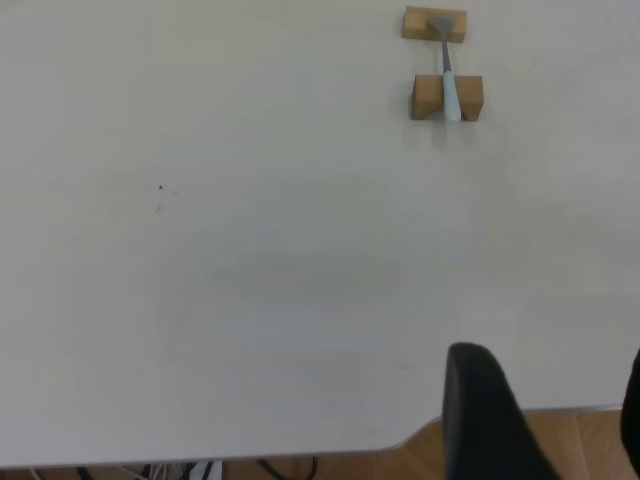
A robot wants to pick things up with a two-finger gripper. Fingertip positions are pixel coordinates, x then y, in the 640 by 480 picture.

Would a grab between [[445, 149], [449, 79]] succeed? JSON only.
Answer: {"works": true}

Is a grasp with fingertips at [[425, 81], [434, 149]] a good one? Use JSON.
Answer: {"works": true}

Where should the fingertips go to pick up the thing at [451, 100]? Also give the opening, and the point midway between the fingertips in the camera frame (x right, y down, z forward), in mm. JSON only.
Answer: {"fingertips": [[399, 103], [490, 122]], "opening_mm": 85, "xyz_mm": [109, -125, 568]}

